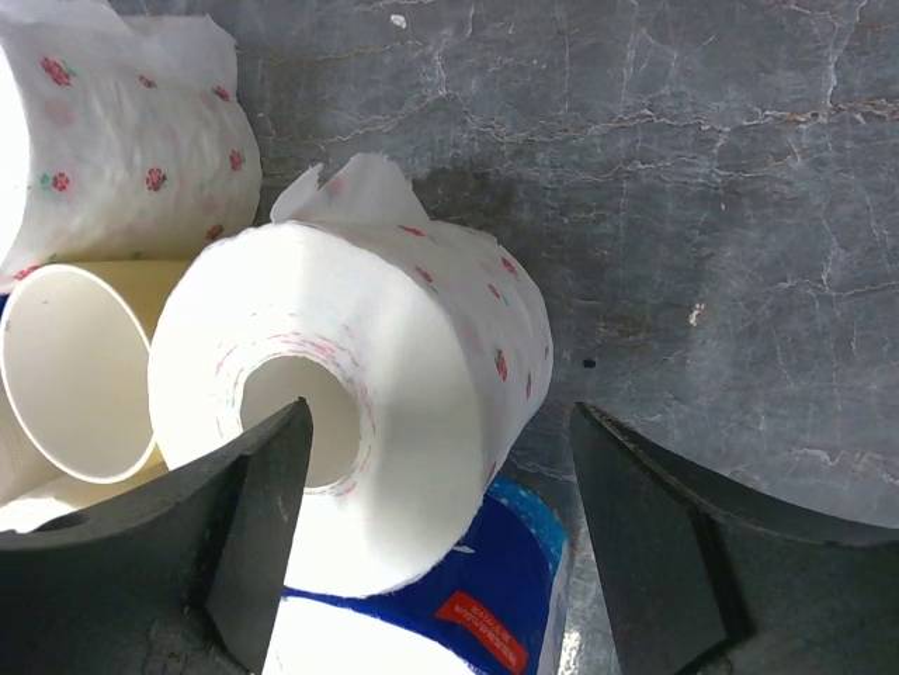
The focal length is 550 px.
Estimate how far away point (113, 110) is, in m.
0.19
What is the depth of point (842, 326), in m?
0.20
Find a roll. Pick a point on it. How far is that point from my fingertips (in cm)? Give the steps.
Where the fingertips would meet: pixel (439, 415), depth: about 14.9 cm
Roll: pixel (357, 305), depth: about 13.9 cm
Ahead = object depth - fingertip depth = 13.9 - 14.9 = -1.0 cm
Right of the fingertips: about -2.1 cm
Down from the fingertips: about -2.9 cm
Straight-line distance = sqrt(ahead^2 + right^2 + down^2) = sqrt((-1.0)^2 + (-2.1)^2 + (-2.9)^2) = 3.7 cm
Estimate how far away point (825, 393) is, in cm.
21.1
